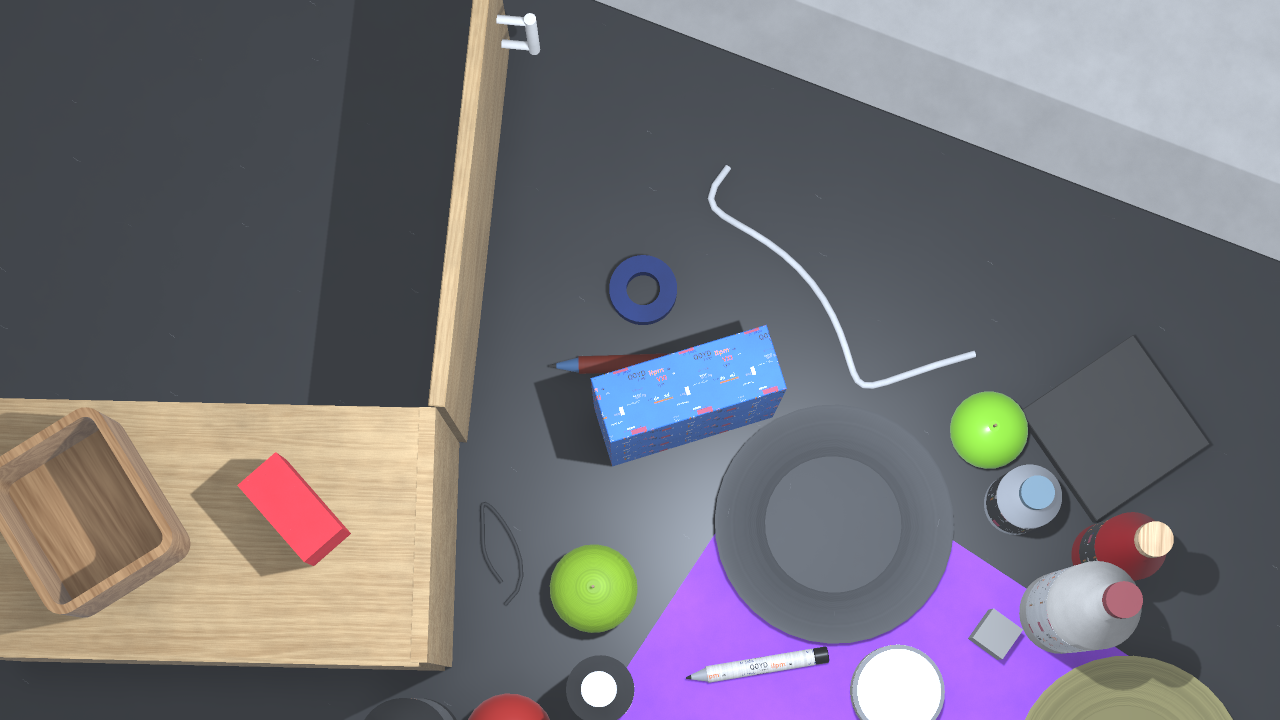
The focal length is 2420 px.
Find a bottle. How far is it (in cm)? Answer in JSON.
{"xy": [600, 688], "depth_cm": 203.2}
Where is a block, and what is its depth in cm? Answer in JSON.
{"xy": [995, 634], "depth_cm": 223.6}
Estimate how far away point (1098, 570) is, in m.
2.071
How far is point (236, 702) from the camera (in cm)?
225.8
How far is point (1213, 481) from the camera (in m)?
2.291
